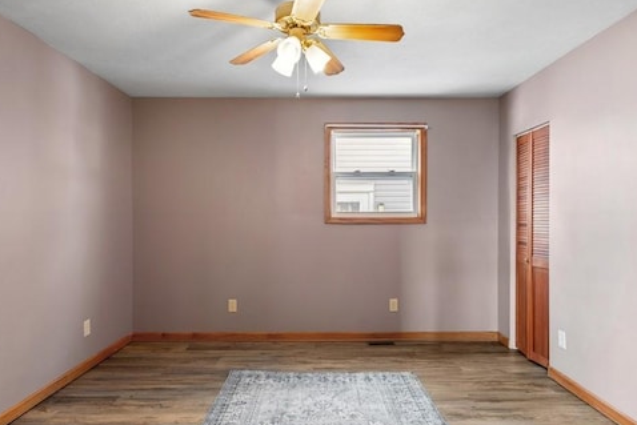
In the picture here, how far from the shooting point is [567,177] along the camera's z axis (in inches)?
149

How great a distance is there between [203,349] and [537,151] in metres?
3.38

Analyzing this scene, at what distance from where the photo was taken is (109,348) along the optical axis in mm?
4621

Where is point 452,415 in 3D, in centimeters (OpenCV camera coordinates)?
(82, 124, 322)

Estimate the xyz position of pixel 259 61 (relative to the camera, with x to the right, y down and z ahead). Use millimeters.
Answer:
(-439, -1116, 3921)

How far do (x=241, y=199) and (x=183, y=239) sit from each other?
70cm

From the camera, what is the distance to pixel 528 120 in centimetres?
446

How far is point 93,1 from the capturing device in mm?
2839

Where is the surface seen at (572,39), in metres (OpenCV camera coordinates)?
(1.65, -1.12, 3.42)

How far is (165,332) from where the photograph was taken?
16.9 feet

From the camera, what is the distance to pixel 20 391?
3.22m

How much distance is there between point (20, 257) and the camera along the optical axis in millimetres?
3253

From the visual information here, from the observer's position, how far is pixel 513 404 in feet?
11.2

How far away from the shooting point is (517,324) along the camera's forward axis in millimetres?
4733

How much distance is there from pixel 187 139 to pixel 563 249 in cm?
350

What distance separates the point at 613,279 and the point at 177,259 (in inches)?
148

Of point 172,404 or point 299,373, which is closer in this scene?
point 172,404

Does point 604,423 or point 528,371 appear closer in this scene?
point 604,423

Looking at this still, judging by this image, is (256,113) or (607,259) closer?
(607,259)

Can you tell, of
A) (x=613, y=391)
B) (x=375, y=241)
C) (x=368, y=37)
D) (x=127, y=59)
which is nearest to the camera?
(x=368, y=37)

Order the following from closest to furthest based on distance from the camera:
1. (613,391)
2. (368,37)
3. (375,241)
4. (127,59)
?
(368,37)
(613,391)
(127,59)
(375,241)

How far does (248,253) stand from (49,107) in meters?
2.25

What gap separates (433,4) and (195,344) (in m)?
3.67
